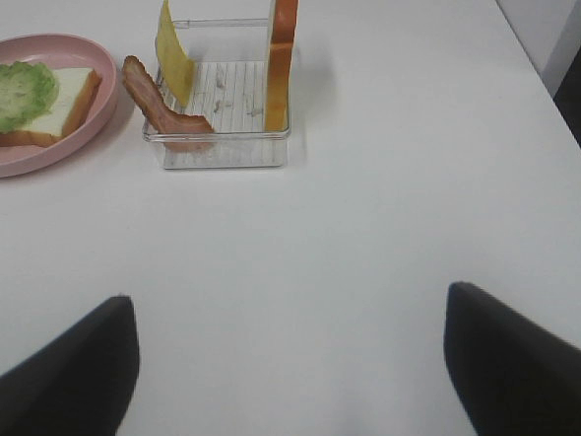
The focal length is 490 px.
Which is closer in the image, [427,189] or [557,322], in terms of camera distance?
[557,322]

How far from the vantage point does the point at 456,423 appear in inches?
13.03

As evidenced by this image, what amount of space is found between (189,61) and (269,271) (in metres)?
0.29

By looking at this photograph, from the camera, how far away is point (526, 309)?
38.0 cm

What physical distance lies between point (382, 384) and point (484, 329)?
0.862 feet

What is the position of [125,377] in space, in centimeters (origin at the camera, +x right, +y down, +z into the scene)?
(-3.7, 3.5, 11.1)

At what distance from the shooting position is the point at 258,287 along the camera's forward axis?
1.288 feet

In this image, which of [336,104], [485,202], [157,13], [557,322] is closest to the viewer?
[557,322]

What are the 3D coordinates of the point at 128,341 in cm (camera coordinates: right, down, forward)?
(-3.7, 2.8, 11.4)

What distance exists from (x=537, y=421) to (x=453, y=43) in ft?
1.91

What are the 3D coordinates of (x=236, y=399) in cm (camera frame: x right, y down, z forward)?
(-3.6, 12.3, 34.2)

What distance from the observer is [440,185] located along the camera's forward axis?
456mm

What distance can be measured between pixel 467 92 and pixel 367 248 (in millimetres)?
239

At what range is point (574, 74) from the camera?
0.57 metres

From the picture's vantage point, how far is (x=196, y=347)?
1.195 ft

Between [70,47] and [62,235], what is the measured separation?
10.06 inches

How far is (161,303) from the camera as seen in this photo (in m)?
0.39

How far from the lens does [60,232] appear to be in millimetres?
429

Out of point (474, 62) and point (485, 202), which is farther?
point (474, 62)

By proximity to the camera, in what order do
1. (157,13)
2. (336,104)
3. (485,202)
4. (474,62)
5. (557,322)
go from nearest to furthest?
(557,322)
(485,202)
(336,104)
(474,62)
(157,13)

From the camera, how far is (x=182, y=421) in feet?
1.10

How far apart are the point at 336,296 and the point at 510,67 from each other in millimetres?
360

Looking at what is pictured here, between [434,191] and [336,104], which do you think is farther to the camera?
[336,104]
